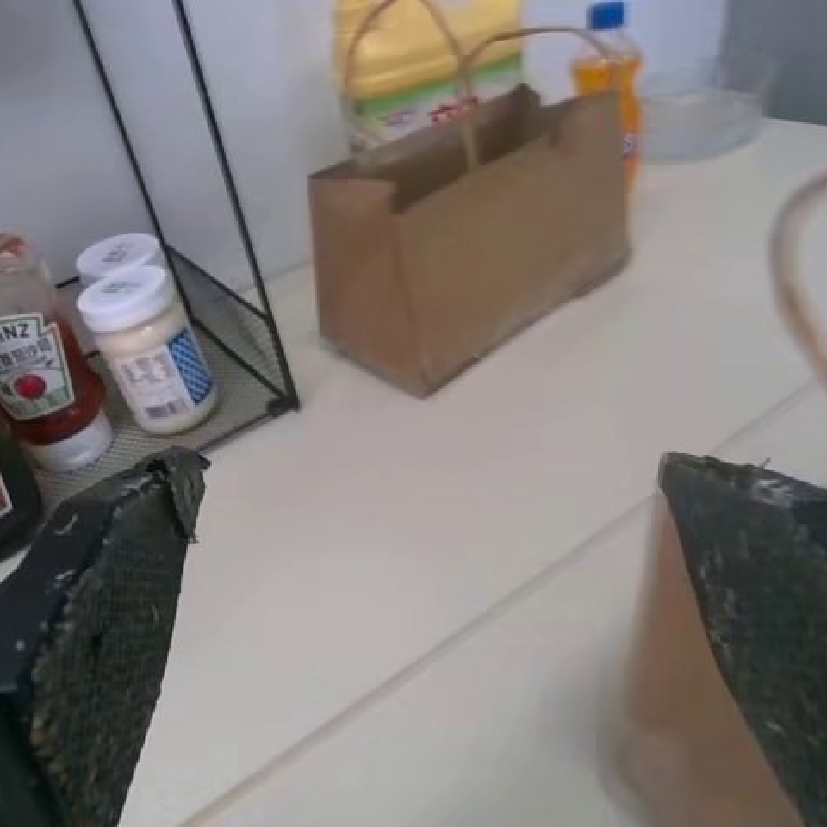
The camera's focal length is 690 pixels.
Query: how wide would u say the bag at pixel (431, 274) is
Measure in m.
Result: 0.147 m
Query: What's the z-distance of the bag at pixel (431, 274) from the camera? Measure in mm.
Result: 397 mm
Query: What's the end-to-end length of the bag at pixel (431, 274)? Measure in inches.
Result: 9.0 in
